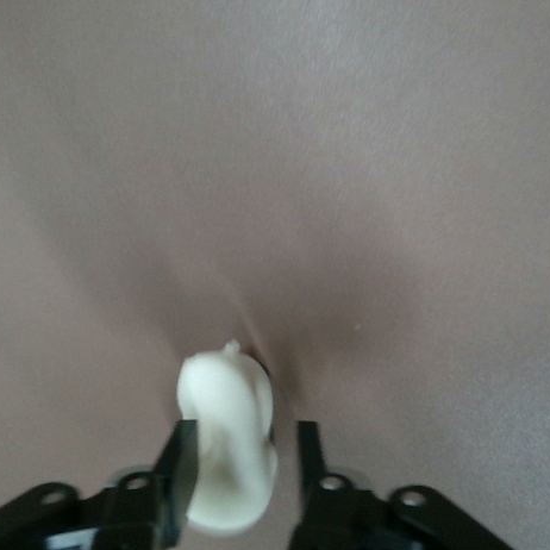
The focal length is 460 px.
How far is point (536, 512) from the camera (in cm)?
17.3
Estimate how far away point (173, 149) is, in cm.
18.0
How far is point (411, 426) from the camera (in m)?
0.178
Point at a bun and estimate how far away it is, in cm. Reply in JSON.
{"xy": [229, 442], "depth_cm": 15.2}
